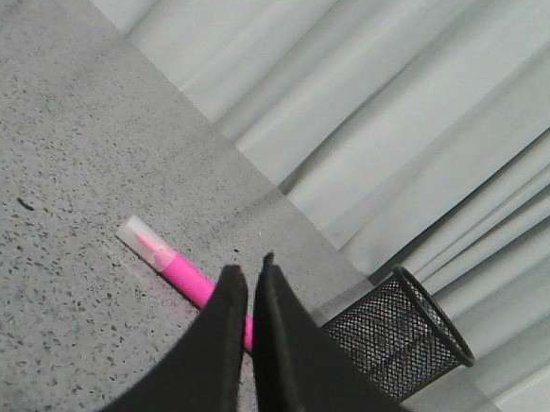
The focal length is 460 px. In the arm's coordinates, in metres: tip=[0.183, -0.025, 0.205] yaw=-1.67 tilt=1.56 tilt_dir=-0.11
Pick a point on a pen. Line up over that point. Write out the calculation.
Pen: pixel (178, 273)
Going straight down, the gripper lands: below the picture
Error right in the picture ≈ 0.031 m
Error up in the picture ≈ 0.140 m
Picture right, in the arm's axes = (cos(yaw), sin(yaw)) = (cos(-1.67), sin(-1.67)) = (-0.099, -0.995)
Picture up, in the arm's axes = (-sin(yaw), cos(yaw)) = (0.995, -0.099)
Move = error right · picture right + error up · picture up = 0.031 · (-0.099, -0.995) + 0.140 · (0.995, -0.099) = (0.136, -0.045) m
New position = tip + move = (0.183, -0.025) + (0.136, -0.045) = (0.319, -0.070) m
Distance to move = √(0.136² + (-0.045)²) = 0.143 m
Already lined up (within 0.02 m)? 0.143 ≥ 0.02, so no
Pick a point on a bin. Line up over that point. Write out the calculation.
Bin: pixel (396, 337)
Going straight down, the gripper lands: below the picture
Error right in the picture ≈ 0.192 m
Error up in the picture ≈ 0.174 m
Picture right, in the arm's axes = (cos(yaw), sin(yaw)) = (cos(-1.67), sin(-1.67)) = (-0.099, -0.995)
Picture up, in the arm's axes = (-sin(yaw), cos(yaw)) = (0.995, -0.099)
Move = error right · picture right + error up · picture up = 0.192 · (-0.099, -0.995) + 0.174 · (0.995, -0.099) = (0.154, -0.208) m
New position = tip + move = (0.183, -0.025) + (0.154, -0.208) = (0.337, -0.233) m
Distance to move = √(0.154² + (-0.208)²) = 0.259 m
Already lined up (within 0.02 m)? 0.259 ≥ 0.02, so no
